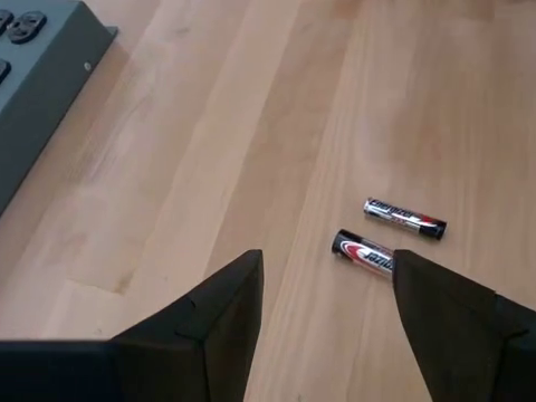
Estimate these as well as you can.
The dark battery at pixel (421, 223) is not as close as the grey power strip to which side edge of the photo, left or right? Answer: left
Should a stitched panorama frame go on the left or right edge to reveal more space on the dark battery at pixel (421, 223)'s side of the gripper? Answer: right
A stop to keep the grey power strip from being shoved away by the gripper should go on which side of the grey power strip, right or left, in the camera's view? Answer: left
